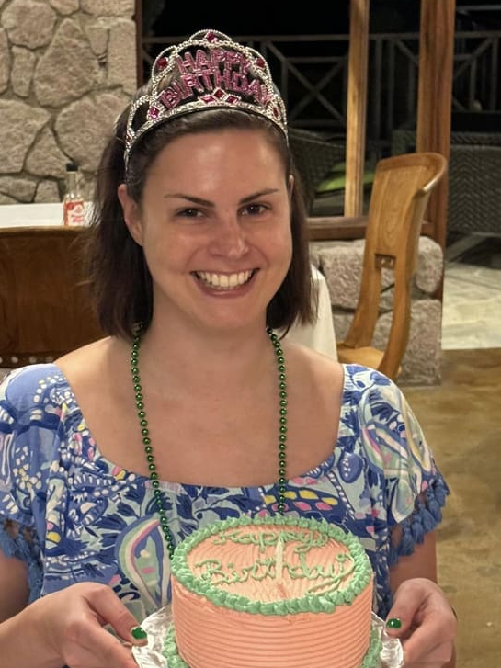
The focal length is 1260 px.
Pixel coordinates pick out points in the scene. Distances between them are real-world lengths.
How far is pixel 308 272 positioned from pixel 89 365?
0.32 m

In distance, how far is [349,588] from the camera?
1.11m

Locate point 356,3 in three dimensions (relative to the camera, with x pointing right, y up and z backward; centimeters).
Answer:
(44, 138, -535)

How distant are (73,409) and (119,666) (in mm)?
421

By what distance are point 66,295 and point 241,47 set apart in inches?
50.1

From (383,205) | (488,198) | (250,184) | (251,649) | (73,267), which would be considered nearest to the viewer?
(251,649)

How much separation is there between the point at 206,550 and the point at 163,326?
1.29 ft

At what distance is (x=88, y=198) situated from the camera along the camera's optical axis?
4.65 meters

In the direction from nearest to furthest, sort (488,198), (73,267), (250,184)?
(250,184)
(73,267)
(488,198)

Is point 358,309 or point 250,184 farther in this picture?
point 358,309

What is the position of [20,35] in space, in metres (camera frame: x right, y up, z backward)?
(-0.88, 1.15, -4.86)

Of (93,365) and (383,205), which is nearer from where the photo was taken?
(93,365)

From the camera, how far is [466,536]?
3834 mm

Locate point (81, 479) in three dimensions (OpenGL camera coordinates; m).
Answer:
(-0.20, -0.17, -1.45)

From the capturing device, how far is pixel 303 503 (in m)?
1.47

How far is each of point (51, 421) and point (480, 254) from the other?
7.01m

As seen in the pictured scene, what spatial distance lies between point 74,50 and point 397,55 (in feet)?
4.33

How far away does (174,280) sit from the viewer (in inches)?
56.6

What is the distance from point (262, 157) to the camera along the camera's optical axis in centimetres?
145

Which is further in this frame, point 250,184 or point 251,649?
point 250,184

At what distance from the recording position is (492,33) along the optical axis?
8453mm

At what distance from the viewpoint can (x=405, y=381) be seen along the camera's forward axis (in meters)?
5.40

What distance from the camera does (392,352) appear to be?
3.76 meters
